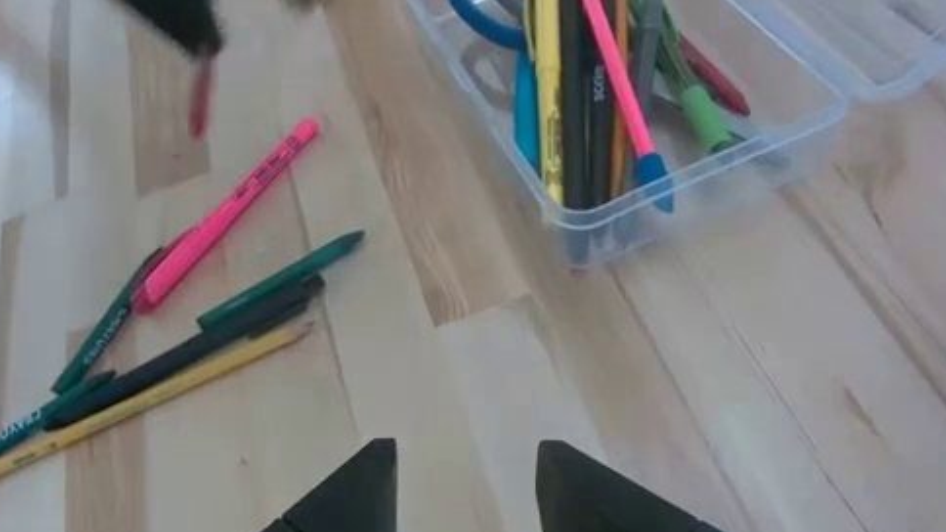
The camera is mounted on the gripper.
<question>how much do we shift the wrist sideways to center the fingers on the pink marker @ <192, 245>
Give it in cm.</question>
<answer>12.1 centimetres left</answer>
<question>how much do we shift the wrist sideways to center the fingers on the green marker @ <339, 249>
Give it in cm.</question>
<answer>4.4 centimetres left</answer>
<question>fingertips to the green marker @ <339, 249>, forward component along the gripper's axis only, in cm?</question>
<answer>20.3 centimetres</answer>
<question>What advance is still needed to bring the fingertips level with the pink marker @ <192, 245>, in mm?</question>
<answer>225 millimetres</answer>
